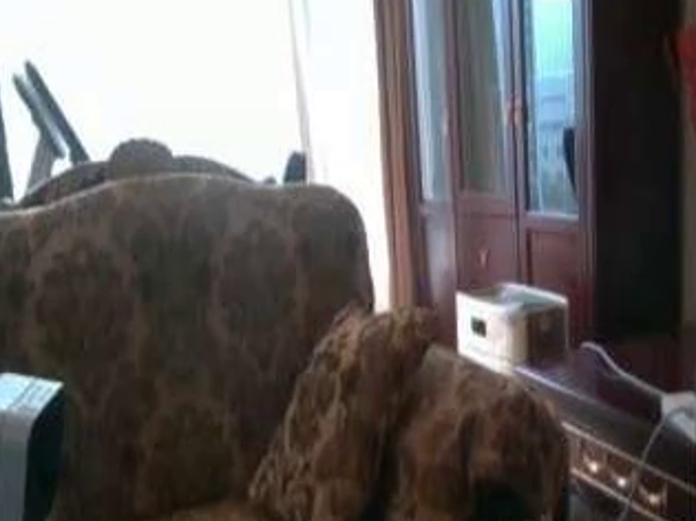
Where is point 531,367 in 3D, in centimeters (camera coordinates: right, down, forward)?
(55.4, 24.1, 210.6)

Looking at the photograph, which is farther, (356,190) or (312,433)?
(356,190)

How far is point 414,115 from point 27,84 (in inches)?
71.87

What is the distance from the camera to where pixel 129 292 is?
5.613 ft

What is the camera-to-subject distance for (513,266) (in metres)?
2.935

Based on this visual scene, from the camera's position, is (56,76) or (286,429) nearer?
(286,429)

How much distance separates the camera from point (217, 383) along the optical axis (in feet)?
5.650

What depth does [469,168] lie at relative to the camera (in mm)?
3286

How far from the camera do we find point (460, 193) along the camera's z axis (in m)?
3.383

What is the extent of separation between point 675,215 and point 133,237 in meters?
1.875

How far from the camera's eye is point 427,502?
1.299 m

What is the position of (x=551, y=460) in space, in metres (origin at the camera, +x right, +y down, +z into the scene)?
(0.391, 0.288, 1.328)

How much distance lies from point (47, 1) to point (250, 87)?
3.098ft

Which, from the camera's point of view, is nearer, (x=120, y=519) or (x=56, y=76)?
(x=120, y=519)

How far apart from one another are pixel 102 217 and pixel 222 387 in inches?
15.26

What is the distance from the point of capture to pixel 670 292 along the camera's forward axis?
256.0cm

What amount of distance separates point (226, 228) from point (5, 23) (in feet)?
7.787

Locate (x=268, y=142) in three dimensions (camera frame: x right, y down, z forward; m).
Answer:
(-0.398, -0.458, 3.973)

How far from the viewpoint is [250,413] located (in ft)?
5.675

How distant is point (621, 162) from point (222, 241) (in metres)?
1.430

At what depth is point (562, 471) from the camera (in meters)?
1.340

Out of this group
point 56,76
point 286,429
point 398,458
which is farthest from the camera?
point 56,76

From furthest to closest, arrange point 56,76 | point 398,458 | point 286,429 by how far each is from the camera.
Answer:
point 56,76 → point 286,429 → point 398,458
